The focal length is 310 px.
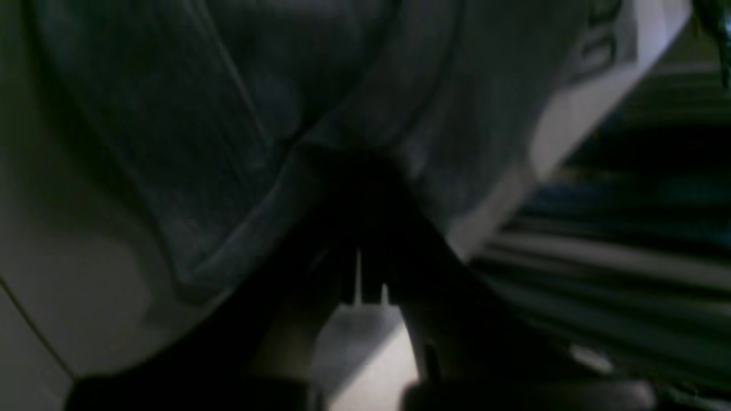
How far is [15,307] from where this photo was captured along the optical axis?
6.6 cm

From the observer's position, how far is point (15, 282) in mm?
65
